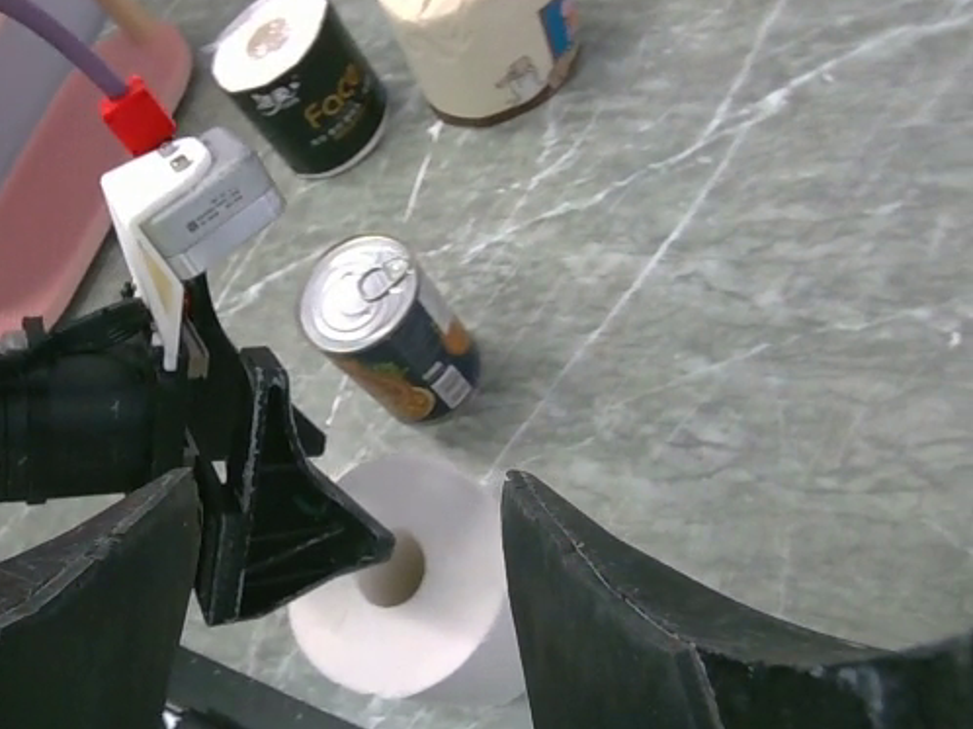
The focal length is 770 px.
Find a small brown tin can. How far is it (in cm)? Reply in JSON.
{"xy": [374, 313], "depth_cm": 40.7}
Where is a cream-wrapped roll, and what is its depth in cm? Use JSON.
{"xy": [473, 0], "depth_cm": 47.0}
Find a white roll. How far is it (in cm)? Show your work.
Position in the image: (387, 630)
Edge pixels: (406, 456), (406, 696)
Apparent size = 696 − 456 = 240 px
Real size ≈ 10.8 cm
Distance = focal length × real size / apparent size = 770 × 10.8 / 240 = 34.6 cm
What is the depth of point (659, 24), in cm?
53.5
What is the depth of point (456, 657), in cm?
32.2
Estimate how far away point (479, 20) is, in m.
0.48
